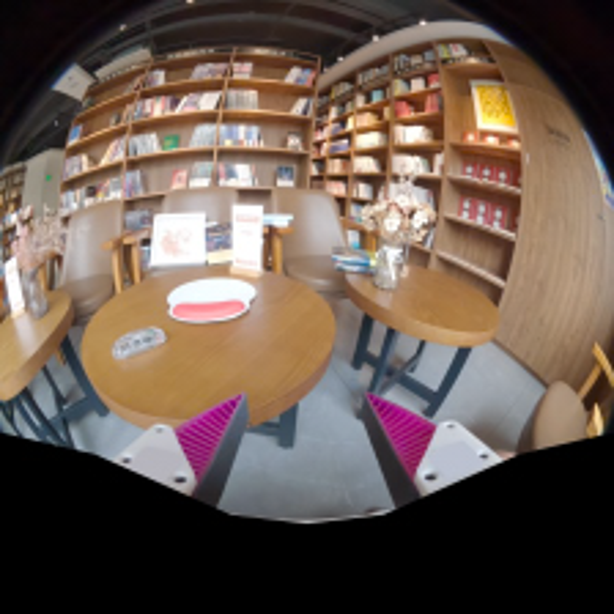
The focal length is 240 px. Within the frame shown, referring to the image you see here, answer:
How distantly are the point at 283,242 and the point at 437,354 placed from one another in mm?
1193

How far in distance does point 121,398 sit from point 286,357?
0.29 m

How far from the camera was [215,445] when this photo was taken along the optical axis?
0.09 metres

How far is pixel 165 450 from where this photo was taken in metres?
0.07

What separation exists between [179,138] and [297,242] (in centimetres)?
171.9

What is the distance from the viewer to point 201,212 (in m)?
1.16

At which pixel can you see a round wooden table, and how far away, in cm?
[234, 363], 37.4 cm

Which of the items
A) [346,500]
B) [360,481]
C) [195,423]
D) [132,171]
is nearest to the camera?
[195,423]

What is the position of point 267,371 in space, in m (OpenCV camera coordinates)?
(-0.063, 0.103, 0.366)

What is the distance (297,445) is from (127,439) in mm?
686

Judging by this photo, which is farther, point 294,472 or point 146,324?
point 294,472

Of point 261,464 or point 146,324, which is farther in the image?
point 261,464

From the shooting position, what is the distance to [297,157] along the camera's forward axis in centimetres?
221.3

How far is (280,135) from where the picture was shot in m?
2.02

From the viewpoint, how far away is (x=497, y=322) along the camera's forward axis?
61.8 cm

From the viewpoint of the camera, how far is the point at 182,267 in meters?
1.05

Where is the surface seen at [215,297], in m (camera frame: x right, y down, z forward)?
(-0.235, -0.022, 0.582)

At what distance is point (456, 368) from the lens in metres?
0.79
